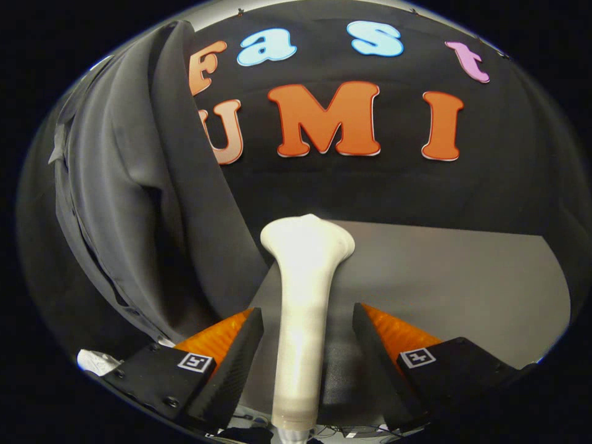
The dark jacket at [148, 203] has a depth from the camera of 11.4 centimetres.
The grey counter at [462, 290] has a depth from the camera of 18.7 centimetres.
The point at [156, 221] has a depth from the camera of 12.3 centimetres.
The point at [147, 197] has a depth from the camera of 11.2 centimetres.
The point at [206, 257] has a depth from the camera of 17.8 centimetres.
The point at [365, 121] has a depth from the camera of 60.5 centimetres.
